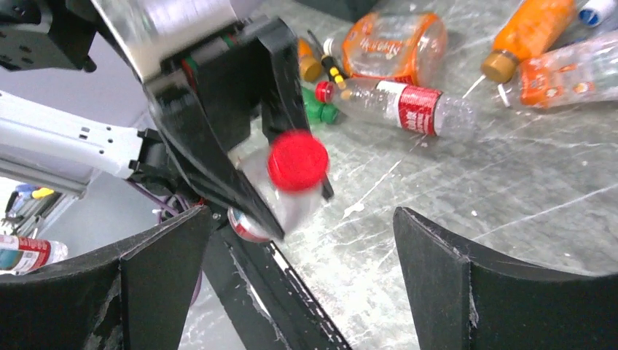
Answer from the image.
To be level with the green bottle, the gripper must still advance thirty-one centimetres.
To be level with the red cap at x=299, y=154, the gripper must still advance three centimetres.
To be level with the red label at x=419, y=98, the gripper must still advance twenty-four centimetres.
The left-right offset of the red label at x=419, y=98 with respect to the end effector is thirteen centimetres to the right.
